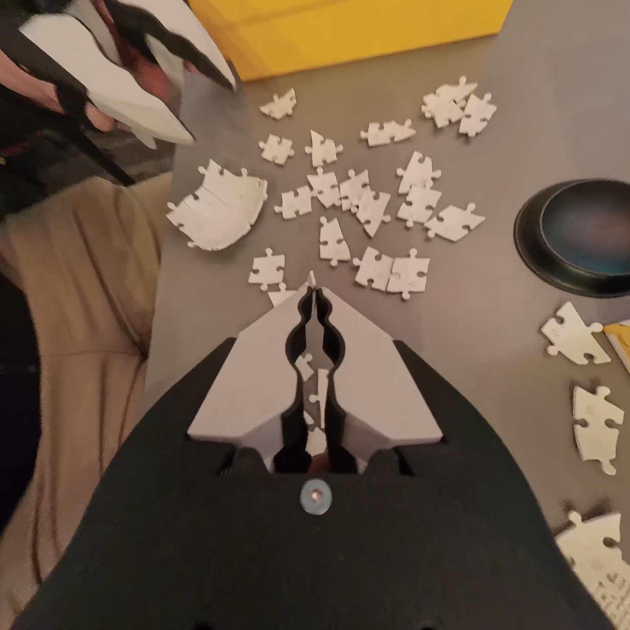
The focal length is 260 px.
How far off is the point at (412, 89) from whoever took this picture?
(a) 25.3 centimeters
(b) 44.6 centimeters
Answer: a
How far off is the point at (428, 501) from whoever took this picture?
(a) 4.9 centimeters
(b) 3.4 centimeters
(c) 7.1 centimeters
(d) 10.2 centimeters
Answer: a
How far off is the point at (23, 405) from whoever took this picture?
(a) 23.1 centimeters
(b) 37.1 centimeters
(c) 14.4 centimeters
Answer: a
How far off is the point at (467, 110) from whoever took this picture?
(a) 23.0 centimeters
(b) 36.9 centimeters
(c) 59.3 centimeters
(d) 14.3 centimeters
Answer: a
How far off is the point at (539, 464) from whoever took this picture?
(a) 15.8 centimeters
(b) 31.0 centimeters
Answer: a
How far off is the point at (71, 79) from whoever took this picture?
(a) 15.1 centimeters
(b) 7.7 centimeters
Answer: a
